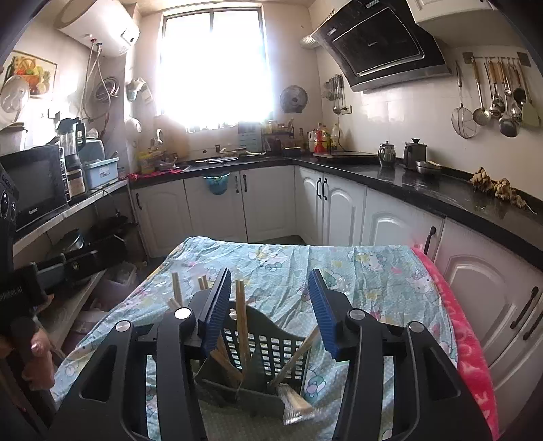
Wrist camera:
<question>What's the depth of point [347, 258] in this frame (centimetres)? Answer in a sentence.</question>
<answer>From the lens, point [347, 258] is about 52.9 cm away.</answer>
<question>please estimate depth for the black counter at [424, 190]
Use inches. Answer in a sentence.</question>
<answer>The camera is separated from the black counter at [424, 190] by 20.3 in.</answer>
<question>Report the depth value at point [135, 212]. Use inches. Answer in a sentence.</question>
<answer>The range from the camera to point [135, 212] is 52.0 in.</answer>
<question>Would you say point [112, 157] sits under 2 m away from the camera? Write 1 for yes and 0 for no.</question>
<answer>1</answer>
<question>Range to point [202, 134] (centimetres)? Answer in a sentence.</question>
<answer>Measured from the camera, point [202, 134] is 178.8 cm away.</answer>
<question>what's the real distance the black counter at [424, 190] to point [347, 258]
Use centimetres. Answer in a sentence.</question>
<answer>The distance separating the black counter at [424, 190] and point [347, 258] is roughly 33.9 cm.</answer>
